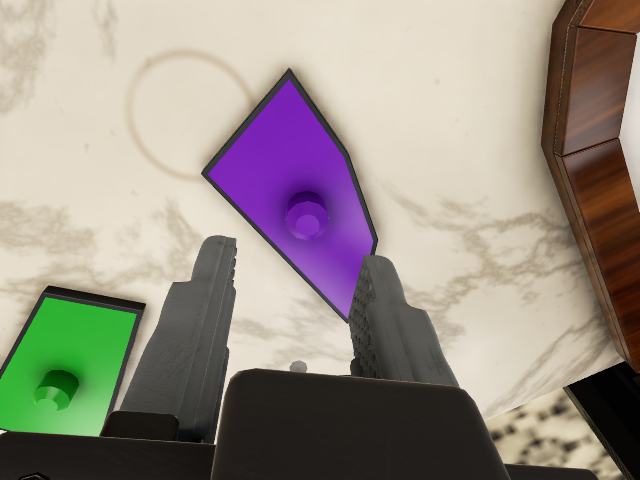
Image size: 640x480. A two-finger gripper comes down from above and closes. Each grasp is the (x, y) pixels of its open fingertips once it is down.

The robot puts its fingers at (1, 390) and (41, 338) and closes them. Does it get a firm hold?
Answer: No

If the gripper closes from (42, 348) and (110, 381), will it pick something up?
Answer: No

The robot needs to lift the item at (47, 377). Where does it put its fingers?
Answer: [[8, 359], [107, 408]]

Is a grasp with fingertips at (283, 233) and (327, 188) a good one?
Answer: Yes

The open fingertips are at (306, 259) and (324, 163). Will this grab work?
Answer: Yes

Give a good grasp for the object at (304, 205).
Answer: [[266, 215], [348, 209]]

